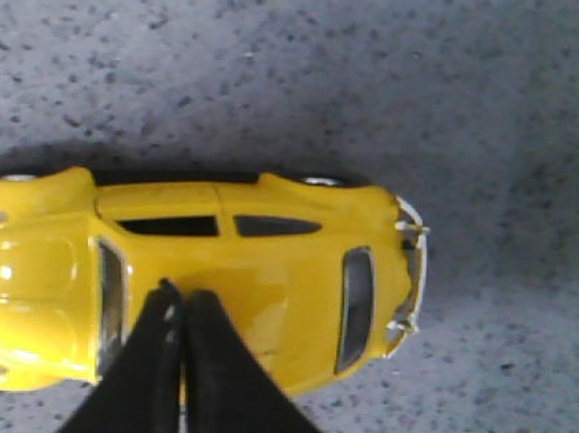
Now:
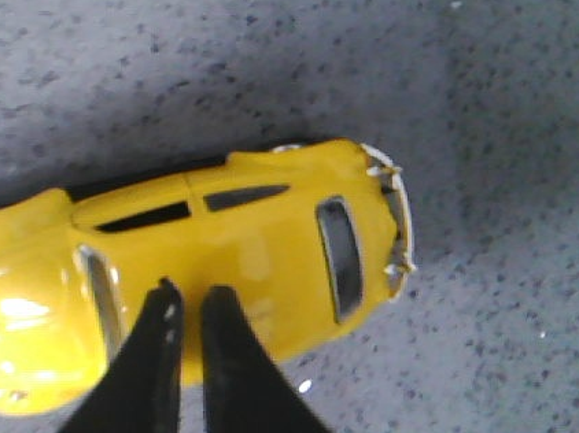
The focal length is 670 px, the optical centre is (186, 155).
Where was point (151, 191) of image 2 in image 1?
moved
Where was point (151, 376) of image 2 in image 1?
on the gripper
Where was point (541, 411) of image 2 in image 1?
out of view
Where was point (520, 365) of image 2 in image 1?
out of view
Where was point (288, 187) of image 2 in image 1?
moved
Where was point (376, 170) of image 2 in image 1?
moved
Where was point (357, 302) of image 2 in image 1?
moved
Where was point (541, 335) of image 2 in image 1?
out of view
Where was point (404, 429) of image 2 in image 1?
out of view
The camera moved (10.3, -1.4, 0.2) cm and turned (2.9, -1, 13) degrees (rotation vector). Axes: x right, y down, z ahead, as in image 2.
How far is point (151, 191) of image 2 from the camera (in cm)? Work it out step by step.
Match in image 1: it moved, so can't triangulate
Depth ≈ 13.7 cm
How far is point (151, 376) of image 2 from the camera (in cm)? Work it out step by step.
Match in image 1: it moves with the camera, so can't triangulate
Depth ≈ 8.5 cm
